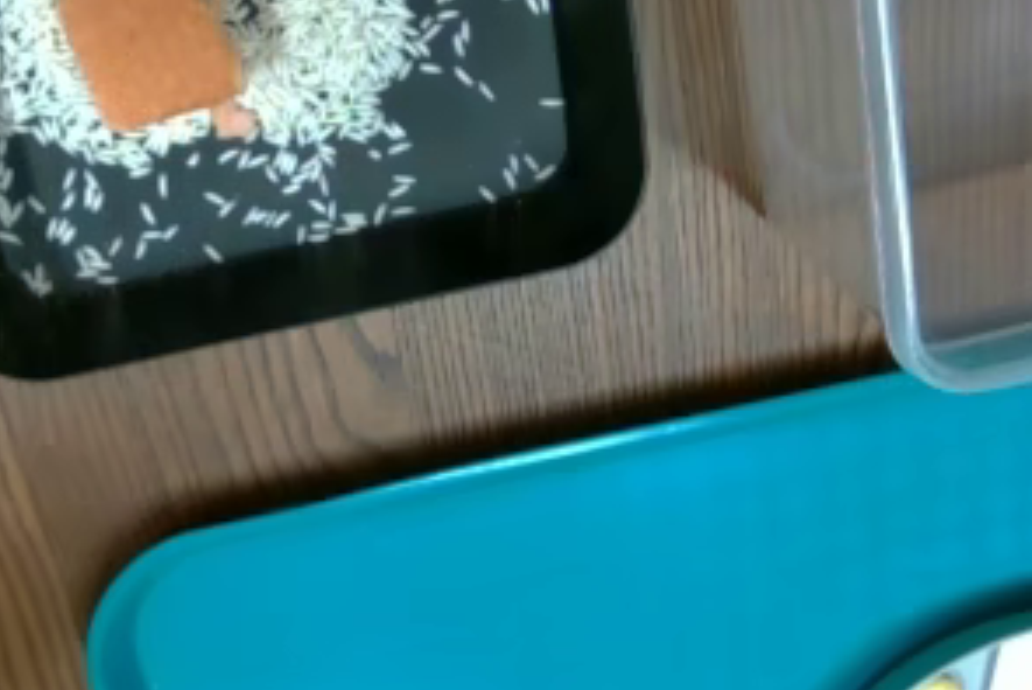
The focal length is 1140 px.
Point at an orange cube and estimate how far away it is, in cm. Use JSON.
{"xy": [148, 33], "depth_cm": 28.1}
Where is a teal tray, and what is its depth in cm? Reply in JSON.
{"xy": [481, 681], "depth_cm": 39.3}
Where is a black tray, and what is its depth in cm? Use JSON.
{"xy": [85, 327], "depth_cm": 32.5}
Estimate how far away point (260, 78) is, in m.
0.311
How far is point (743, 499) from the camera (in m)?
0.378
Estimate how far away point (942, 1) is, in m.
0.326
